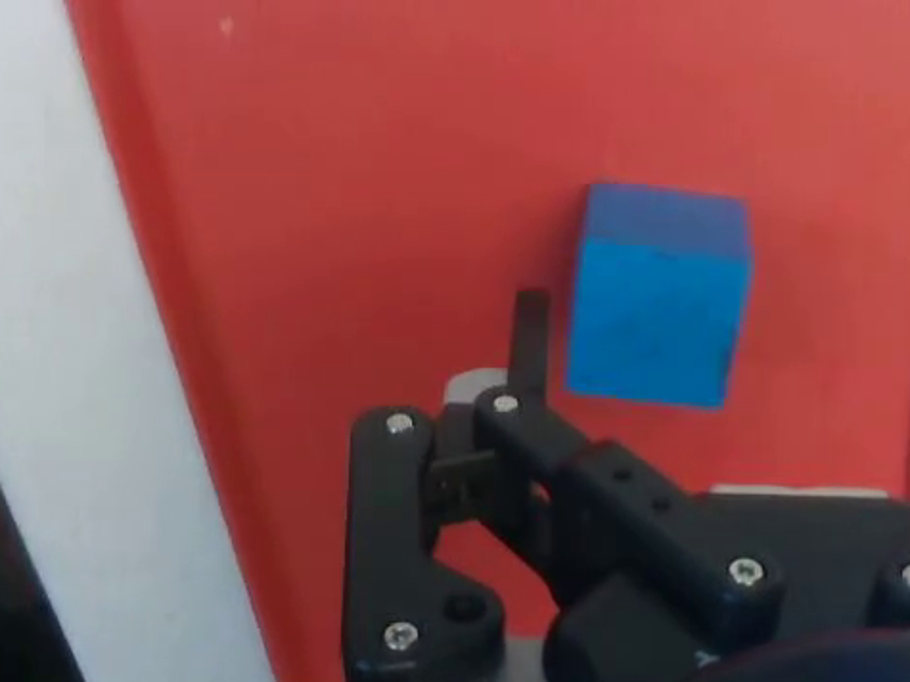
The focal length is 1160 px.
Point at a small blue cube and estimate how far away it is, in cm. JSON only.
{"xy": [665, 257], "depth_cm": 30.3}
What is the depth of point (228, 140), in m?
0.362
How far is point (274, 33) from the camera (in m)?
0.344
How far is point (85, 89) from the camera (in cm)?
35.7
